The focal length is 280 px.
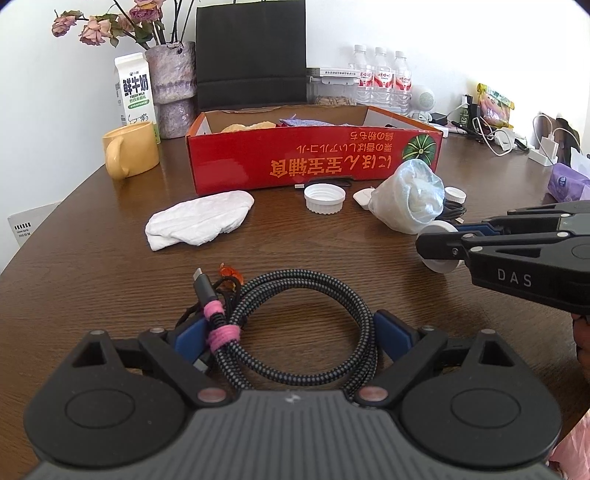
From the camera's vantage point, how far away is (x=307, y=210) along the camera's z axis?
275 mm

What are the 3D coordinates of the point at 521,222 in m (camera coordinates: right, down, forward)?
(0.153, -0.016, 0.137)

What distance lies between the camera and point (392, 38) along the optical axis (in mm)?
587

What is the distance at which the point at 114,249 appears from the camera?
0.227 metres

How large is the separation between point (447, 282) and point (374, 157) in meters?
0.190

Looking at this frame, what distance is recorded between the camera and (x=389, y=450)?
4.0 centimetres

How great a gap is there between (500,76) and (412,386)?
45.04 inches

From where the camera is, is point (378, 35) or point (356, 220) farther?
point (378, 35)

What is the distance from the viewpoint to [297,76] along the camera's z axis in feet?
1.796

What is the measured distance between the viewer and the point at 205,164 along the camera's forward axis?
27.6cm

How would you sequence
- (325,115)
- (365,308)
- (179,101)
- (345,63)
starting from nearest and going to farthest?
1. (365,308)
2. (325,115)
3. (179,101)
4. (345,63)

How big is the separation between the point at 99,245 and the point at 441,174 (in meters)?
0.470

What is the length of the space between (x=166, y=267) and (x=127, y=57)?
1.843 feet

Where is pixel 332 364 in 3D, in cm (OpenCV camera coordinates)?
(2.2, 6.4, 13.9)

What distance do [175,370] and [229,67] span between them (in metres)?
0.641

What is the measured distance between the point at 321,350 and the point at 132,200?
305mm

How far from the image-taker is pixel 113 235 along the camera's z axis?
0.247 meters

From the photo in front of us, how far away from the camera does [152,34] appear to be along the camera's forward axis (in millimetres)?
423

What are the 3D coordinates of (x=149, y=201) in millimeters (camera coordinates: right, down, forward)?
(-180, -57, 307)

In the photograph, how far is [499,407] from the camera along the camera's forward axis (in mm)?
43

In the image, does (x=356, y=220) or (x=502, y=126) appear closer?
(x=356, y=220)

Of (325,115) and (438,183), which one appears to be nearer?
(438,183)

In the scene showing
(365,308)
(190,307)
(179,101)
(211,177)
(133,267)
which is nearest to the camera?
(365,308)
